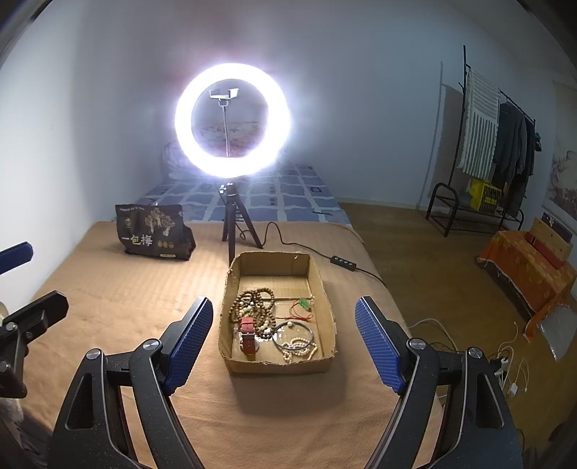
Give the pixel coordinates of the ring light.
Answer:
[232, 118]

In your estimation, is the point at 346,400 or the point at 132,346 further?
the point at 132,346

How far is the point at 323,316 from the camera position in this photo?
0.372 meters

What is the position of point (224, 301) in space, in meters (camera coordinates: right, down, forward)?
(-0.100, 0.104, 0.355)

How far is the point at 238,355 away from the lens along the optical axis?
1.058 feet

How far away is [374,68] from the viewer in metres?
1.271

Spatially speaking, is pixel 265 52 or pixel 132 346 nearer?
pixel 132 346

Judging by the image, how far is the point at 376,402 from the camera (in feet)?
0.837

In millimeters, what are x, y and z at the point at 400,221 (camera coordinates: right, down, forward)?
(958, -155, 1653)

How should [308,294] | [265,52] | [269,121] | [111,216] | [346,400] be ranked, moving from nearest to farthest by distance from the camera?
[346,400] → [269,121] → [308,294] → [111,216] → [265,52]

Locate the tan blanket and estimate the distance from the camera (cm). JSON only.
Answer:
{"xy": [108, 289], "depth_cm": 40.8}

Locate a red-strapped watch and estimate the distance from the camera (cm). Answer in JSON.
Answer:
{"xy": [248, 337], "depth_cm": 30.0}

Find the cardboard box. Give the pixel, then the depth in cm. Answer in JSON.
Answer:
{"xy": [321, 312], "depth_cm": 38.3}

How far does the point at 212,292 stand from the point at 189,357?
0.395 m

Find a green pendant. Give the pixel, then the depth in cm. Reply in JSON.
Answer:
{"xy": [305, 306], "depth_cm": 42.6}

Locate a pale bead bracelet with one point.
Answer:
[299,348]

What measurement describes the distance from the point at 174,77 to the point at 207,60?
13.03 inches

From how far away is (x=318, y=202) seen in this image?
38.66 inches

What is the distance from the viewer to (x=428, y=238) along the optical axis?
1413mm

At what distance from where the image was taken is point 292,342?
1.145 feet

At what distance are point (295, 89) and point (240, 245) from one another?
1.412 m

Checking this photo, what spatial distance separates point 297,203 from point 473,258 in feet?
4.621

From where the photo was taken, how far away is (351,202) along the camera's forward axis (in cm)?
191.0
